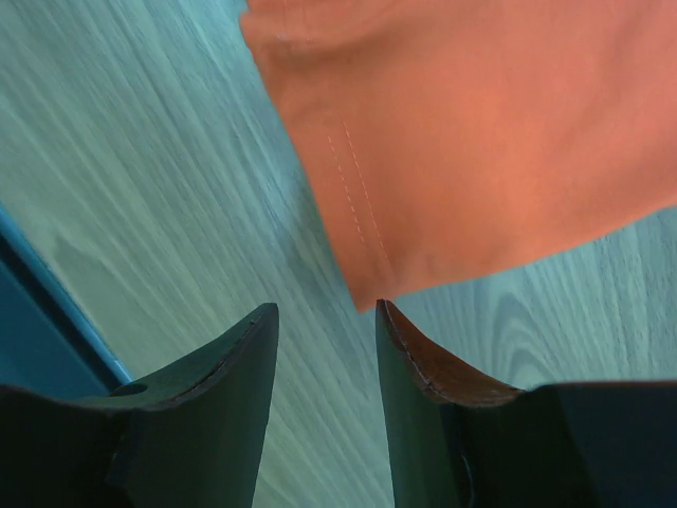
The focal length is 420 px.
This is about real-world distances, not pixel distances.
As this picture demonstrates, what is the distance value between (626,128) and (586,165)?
16 mm

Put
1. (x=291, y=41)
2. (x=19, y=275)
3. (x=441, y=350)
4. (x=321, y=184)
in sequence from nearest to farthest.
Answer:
(x=441, y=350), (x=291, y=41), (x=321, y=184), (x=19, y=275)

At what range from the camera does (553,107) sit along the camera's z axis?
13.6cm

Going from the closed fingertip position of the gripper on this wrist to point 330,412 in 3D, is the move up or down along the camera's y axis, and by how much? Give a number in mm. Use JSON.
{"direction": "down", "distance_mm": 59}

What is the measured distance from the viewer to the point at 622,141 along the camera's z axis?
0.454 ft

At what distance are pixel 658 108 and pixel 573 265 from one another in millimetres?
59

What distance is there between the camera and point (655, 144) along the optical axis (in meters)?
0.14

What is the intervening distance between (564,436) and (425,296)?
0.14 metres

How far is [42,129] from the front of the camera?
6.32 inches

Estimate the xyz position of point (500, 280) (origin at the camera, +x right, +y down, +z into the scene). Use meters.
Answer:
(0.064, 0.010, 0.167)

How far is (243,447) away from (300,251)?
0.298 ft

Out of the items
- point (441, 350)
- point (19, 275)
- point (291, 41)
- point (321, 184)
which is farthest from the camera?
point (19, 275)

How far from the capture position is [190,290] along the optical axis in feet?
0.61

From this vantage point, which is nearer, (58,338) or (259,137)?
(259,137)

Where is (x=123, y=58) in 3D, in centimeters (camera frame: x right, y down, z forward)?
(-7.6, -7.0, 14.5)

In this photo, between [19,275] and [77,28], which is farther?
[19,275]

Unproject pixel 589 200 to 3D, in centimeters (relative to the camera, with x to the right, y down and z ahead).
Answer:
(8.9, -2.0, 14.8)

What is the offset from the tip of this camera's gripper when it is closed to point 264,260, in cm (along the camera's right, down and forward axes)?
(-2.6, -1.8, 2.6)

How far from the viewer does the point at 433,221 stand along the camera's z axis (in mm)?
159

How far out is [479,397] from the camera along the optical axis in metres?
0.07

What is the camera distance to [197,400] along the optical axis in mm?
66

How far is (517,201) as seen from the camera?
0.497 ft

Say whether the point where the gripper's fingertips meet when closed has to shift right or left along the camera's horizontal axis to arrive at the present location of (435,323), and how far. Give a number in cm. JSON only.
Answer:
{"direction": "right", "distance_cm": 4.6}

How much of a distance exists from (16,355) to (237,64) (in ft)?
0.63

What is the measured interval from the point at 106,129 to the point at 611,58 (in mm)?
176

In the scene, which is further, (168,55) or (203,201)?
(203,201)

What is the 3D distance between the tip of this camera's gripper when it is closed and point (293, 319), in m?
0.04
